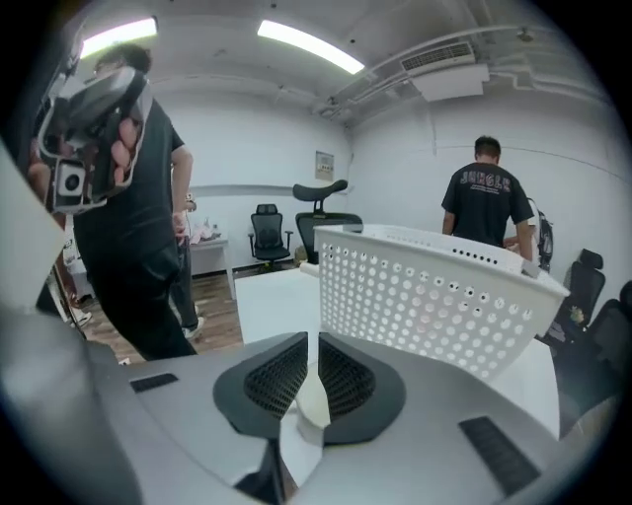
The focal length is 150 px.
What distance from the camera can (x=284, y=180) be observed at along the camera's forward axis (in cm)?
252.4

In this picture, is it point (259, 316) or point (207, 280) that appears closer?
point (259, 316)

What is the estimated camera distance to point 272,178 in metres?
2.395

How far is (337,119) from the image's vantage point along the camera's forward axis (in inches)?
101.60

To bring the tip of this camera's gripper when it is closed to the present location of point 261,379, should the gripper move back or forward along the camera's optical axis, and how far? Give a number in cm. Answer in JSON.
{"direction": "back", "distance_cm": 4.6}

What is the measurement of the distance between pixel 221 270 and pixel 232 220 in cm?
90.7

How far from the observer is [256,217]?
231.3 cm

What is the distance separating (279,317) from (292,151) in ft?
9.747

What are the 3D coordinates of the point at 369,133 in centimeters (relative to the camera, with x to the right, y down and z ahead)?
(117.8, -261.7, 248.6)

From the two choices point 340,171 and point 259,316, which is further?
point 340,171

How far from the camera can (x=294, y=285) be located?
53.7cm

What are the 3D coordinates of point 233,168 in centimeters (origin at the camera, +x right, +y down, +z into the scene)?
(-128.2, -144.9, 201.7)

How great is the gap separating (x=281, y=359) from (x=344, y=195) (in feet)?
12.232

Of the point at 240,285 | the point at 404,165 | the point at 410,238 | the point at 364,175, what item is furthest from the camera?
the point at 364,175

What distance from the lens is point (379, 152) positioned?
2.449m

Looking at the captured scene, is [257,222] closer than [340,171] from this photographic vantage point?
Yes

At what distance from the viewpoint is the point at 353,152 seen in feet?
9.777

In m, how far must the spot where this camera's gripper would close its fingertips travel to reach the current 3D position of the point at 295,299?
0.364

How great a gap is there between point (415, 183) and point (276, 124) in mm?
2610

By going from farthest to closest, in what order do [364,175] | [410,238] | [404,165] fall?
1. [364,175]
2. [404,165]
3. [410,238]

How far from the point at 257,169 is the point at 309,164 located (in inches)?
41.02

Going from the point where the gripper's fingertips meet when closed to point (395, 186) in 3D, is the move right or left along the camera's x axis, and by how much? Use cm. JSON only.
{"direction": "right", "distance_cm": 150.4}

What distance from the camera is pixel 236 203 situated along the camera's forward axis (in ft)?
7.428

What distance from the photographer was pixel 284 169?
8.062 feet

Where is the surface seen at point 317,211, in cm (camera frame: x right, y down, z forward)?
(2.6, -31.6, 98.1)

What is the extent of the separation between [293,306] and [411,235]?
37.9 cm

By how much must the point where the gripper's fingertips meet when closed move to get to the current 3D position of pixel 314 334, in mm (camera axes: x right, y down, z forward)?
(9, 126, 220)
